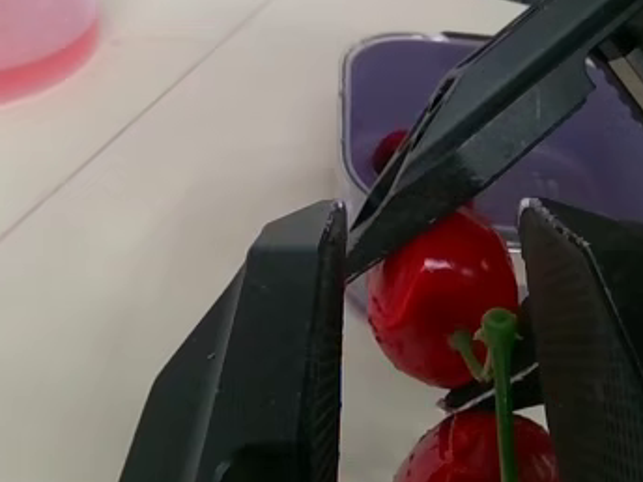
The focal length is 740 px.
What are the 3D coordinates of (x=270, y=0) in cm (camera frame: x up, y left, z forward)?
(18.3, 3.9, 55.0)

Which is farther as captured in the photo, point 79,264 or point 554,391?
point 79,264

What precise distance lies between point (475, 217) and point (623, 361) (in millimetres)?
53

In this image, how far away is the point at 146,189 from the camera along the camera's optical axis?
0.382m

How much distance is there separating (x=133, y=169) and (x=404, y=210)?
0.307 m

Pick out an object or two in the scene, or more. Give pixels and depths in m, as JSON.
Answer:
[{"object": "stem", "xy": [507, 445], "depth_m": 0.096}]

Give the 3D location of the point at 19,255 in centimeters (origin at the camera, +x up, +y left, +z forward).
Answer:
(-0.6, 13.5, 34.1)

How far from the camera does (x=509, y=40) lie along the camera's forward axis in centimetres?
10.8

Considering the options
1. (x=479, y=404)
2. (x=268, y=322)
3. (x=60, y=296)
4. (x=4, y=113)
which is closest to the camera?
(x=268, y=322)

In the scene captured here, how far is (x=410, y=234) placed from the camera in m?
0.110

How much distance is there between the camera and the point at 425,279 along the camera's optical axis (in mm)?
107

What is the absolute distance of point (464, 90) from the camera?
4.21 inches

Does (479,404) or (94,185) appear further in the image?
(94,185)

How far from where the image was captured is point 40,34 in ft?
1.469

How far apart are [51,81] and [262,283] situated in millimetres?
413

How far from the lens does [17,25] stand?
1.428 ft

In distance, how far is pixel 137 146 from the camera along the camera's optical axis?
0.408 metres
